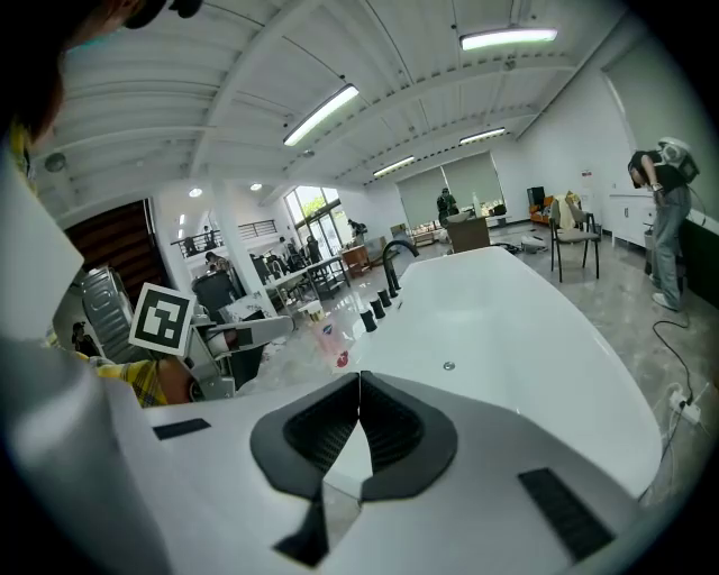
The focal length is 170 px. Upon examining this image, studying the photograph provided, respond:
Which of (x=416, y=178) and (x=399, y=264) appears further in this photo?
(x=416, y=178)

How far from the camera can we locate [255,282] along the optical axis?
2248 mm

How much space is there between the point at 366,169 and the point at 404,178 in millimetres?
1695

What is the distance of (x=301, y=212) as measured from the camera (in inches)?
243.22

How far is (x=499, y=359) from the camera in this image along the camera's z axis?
2.333 feet

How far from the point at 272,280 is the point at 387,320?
8.006 ft

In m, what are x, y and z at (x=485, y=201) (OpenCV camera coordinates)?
(4.246, -2.981, 4.675)

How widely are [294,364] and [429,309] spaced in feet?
4.576

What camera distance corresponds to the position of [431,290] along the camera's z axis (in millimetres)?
1276

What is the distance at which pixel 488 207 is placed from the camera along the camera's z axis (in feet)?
15.465

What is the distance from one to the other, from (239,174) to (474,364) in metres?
3.746

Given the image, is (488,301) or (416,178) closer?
(488,301)

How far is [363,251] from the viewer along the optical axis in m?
4.537

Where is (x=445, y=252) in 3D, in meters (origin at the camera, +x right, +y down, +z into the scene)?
(2.077, -0.906, 3.915)

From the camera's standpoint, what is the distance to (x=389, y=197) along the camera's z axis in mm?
5560

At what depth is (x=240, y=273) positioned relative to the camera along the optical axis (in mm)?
2146

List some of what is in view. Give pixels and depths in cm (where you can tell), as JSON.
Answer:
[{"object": "bottle", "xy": [329, 340]}, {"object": "knobs", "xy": [381, 309], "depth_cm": 70.9}]

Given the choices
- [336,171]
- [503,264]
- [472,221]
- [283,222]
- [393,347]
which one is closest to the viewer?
[393,347]
